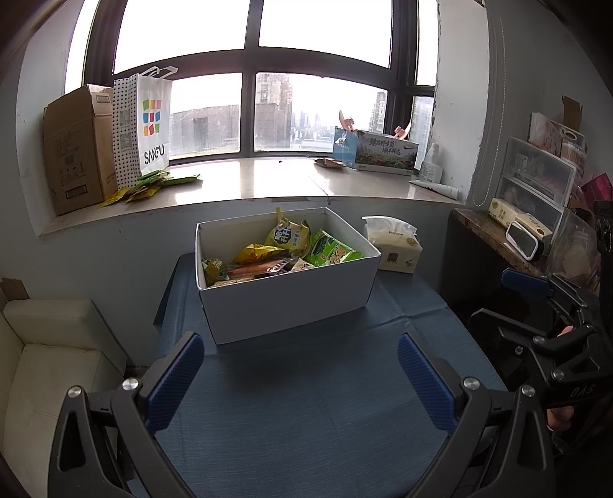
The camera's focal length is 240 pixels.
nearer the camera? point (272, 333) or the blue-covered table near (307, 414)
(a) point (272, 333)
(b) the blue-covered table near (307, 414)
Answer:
b
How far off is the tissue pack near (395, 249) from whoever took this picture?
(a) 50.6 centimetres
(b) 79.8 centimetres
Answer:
a
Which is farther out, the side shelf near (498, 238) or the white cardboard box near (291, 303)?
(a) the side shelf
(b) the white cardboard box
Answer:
a
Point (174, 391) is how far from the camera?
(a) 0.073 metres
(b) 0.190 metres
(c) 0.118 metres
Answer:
a
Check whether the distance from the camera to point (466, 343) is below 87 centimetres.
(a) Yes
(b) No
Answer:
a
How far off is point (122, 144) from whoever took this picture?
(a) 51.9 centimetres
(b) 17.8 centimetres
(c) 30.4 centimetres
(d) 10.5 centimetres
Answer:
a
